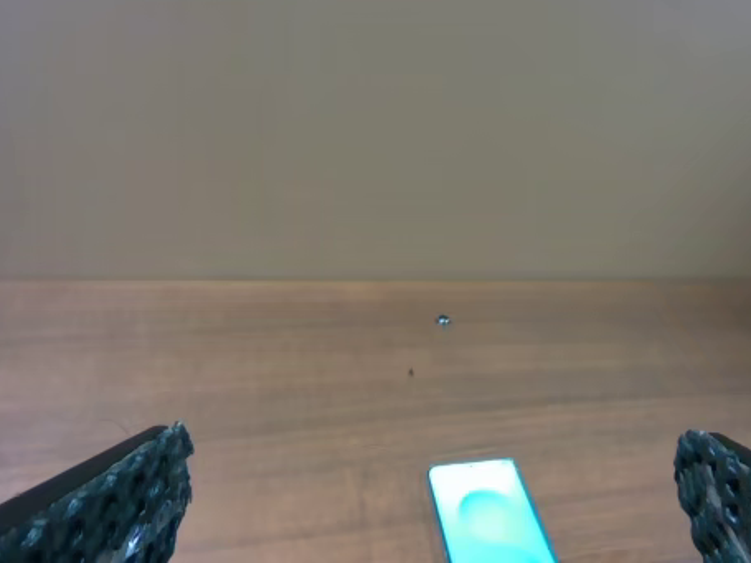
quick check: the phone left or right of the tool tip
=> right
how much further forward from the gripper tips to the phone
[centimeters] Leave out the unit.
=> 18.8
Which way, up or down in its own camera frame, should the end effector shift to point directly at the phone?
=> down
